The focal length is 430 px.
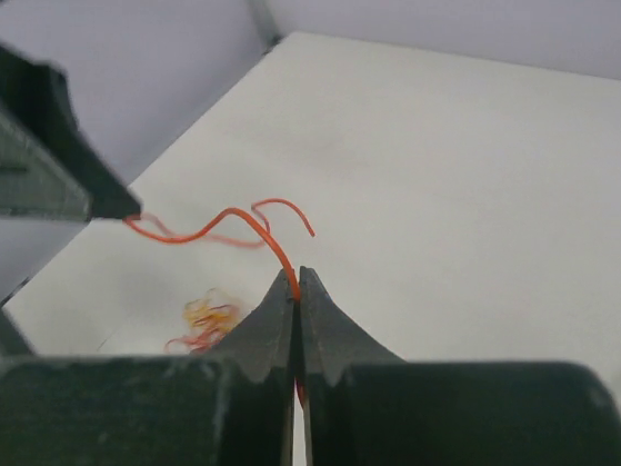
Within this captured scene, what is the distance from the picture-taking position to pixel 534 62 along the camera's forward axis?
596 mm

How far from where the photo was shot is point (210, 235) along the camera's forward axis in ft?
1.94

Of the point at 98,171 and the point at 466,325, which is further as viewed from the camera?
the point at 466,325

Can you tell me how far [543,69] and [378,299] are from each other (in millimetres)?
409

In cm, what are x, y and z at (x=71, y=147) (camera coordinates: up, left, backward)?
(5.3, 14.8, -26.2)

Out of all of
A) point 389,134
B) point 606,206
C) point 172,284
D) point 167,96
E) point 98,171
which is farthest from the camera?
point 167,96

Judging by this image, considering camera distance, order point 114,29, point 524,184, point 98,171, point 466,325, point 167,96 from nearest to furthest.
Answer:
point 98,171 < point 466,325 < point 524,184 < point 114,29 < point 167,96

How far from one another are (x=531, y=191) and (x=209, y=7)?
641mm

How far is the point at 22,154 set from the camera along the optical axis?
204mm

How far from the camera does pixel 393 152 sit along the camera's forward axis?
585 millimetres

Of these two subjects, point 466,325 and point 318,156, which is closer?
point 466,325

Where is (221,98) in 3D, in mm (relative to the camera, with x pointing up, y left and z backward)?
(249, 165, -796)

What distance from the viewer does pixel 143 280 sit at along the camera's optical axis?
57.6 centimetres

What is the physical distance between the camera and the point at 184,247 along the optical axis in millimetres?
592

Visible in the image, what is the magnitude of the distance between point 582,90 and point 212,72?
62.7 centimetres

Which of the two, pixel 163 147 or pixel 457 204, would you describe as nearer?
pixel 457 204

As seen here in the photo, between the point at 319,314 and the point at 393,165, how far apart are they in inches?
19.53

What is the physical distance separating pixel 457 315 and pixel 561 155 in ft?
0.78

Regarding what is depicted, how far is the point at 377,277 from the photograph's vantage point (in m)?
0.48

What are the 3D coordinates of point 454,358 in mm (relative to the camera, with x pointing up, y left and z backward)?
(-118, -135, -409)

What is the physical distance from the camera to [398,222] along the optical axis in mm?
517

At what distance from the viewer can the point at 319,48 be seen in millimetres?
795

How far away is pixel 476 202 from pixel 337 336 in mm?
457
